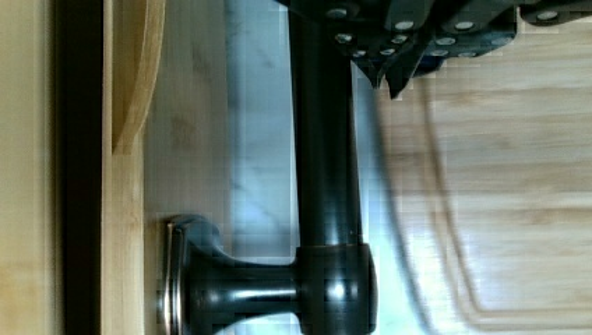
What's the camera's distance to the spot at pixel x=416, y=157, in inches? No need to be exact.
8 in.
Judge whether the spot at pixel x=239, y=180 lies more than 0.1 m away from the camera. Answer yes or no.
Yes.
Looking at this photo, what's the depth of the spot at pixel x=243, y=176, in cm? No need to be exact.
22 cm.
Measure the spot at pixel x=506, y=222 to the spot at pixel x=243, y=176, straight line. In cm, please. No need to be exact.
13 cm.
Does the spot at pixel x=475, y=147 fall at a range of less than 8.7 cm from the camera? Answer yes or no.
No.
